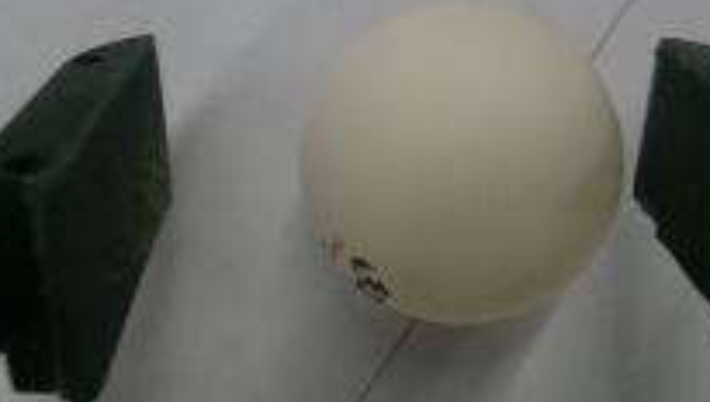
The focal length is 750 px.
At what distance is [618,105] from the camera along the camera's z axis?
0.121 meters

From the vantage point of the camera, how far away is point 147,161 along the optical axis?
86 mm

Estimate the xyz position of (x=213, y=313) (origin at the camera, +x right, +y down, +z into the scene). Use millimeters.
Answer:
(-20, 16, 108)

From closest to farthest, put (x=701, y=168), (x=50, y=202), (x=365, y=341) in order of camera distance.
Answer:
(x=50, y=202) → (x=701, y=168) → (x=365, y=341)

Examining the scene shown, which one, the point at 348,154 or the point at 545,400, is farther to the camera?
the point at 545,400

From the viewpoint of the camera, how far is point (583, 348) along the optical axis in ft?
0.369

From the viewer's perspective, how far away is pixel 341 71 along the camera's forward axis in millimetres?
85

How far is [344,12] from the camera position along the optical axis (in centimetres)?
11.9

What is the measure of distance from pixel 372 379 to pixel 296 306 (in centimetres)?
1.5

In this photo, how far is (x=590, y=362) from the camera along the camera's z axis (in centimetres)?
11.2

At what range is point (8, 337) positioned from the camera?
6.5cm

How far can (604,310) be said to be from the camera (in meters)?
0.114

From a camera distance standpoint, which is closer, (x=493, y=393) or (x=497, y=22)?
(x=497, y=22)

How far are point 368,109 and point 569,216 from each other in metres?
0.025

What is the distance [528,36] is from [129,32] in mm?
62

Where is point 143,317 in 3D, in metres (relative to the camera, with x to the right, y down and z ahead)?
(-0.030, 0.016, 0.107)

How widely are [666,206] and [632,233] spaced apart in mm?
27

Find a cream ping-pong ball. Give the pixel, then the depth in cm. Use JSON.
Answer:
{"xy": [462, 164], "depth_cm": 7.7}
